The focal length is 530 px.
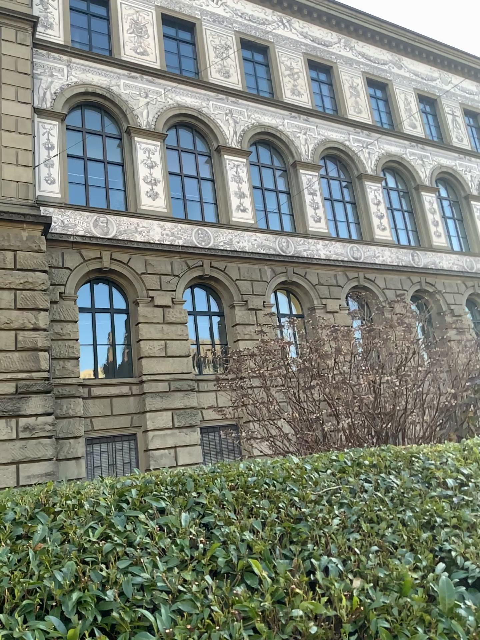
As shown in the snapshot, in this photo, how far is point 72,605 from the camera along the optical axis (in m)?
1.26

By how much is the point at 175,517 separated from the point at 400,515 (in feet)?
2.55

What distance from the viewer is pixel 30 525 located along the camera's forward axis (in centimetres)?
153

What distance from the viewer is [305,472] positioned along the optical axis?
2174mm

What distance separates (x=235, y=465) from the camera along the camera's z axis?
227 cm

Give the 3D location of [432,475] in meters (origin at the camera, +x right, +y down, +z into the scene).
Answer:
(0.80, 0.67, 2.19)

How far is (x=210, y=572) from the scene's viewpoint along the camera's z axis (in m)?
1.43

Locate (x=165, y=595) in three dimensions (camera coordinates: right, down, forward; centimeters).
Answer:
(-18, 69, 131)

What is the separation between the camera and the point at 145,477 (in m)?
2.08

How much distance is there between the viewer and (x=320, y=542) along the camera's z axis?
1646 mm

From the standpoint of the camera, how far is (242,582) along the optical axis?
1417 millimetres

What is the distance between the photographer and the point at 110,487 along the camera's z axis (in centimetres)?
187

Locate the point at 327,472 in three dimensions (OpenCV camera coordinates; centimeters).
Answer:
(36, 65, 218)

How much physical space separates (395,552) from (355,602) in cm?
29
